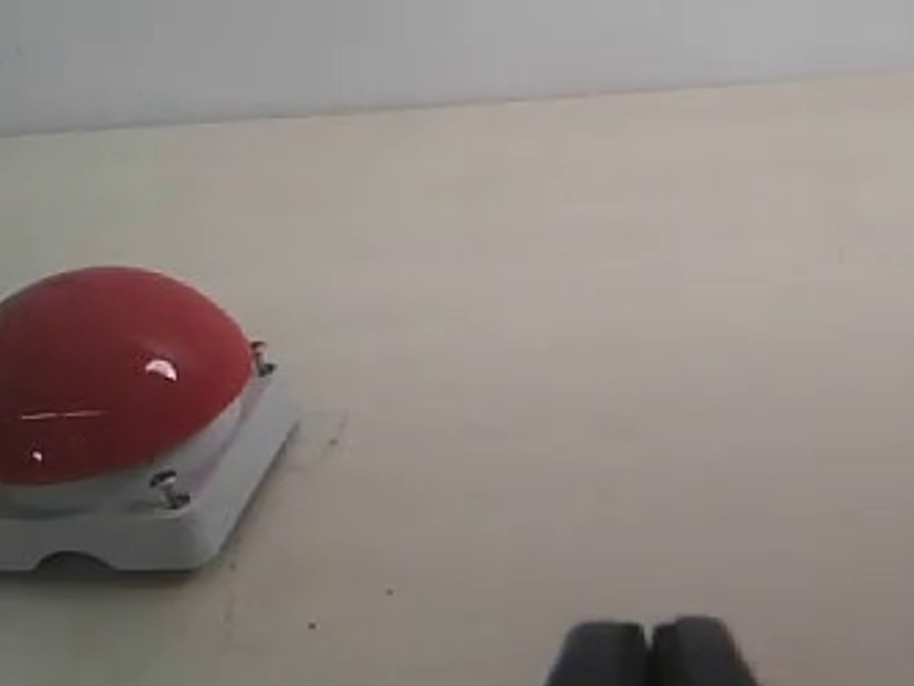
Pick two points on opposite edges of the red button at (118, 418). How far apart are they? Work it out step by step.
Real size ≈ 9.1 cm
Edge pixels: (118, 268), (118, 568)
Apparent size = 568 - 268 = 300 px
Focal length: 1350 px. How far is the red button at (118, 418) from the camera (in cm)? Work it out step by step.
Depth = focal length × real size / apparent size = 1350 × 9.1 / 300 = 41.0 cm
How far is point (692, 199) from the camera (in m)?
0.59
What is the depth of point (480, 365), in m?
0.49
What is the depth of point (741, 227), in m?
0.56
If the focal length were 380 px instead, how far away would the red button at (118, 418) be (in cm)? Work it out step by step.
Depth = focal length × real size / apparent size = 380 × 9.1 / 300 = 11.5 cm
